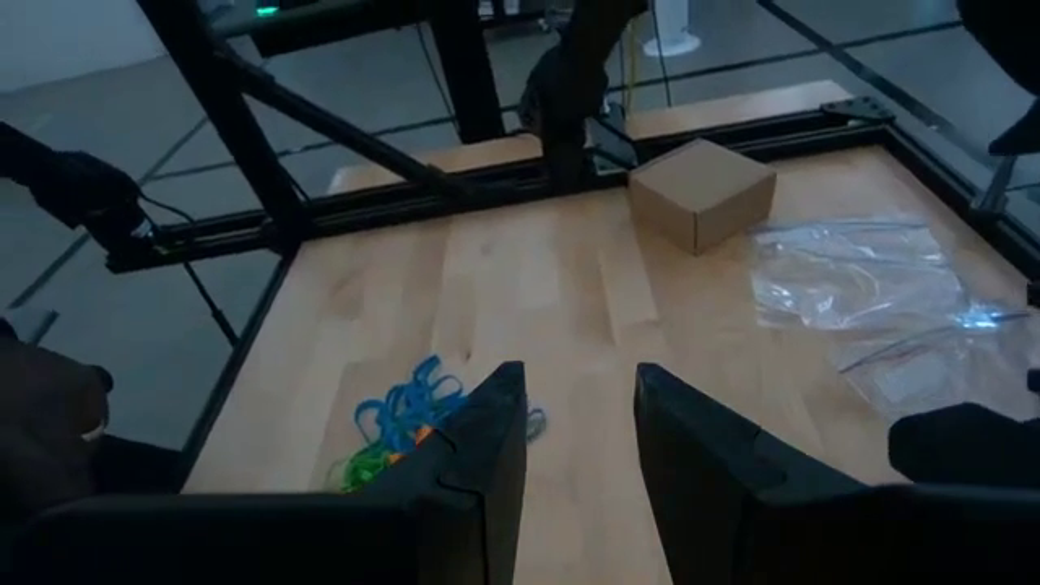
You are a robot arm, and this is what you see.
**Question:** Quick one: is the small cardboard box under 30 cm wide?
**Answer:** yes

